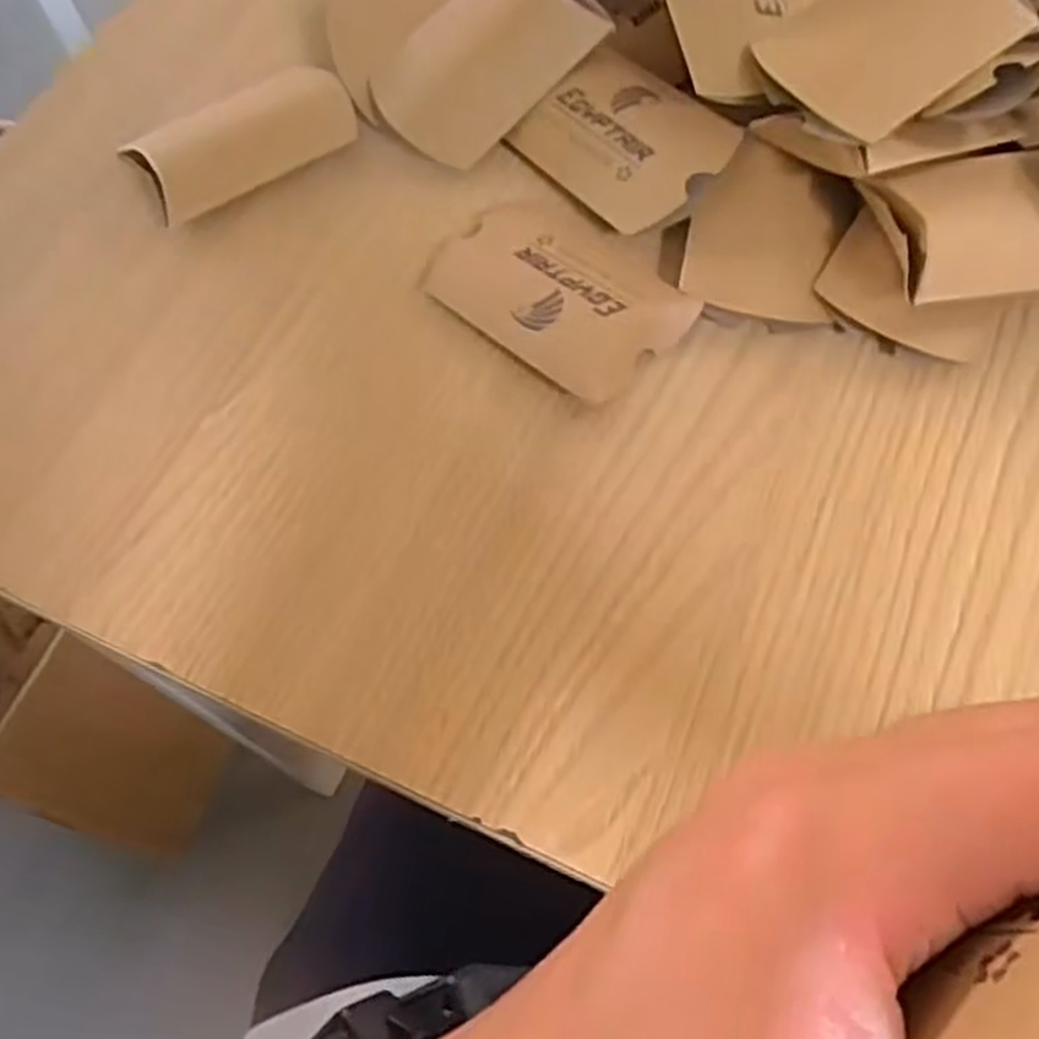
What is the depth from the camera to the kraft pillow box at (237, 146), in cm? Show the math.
Edge pixels: (154, 182), (346, 89)
Physical span parallel to the image plane ≈ 8.4 cm
Apparent span = sqrt((346 - 154)^2 + (182 - 89)^2) = 213 px
Focal length ≈ 920 px
Distance = focal length * physical span / apparent span = 920 * 8.4 / 213 = 36.3 cm
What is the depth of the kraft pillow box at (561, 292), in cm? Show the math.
Edge pixels: (481, 216), (672, 348)
Physical span parallel to the image plane ≈ 8.2 cm
Apparent span = sqrt((672 - 481)^2 + (348 - 216)^2) = 232 px
Distance = focal length * physical span / apparent span = 920 * 8.2 / 232 = 32.5 cm
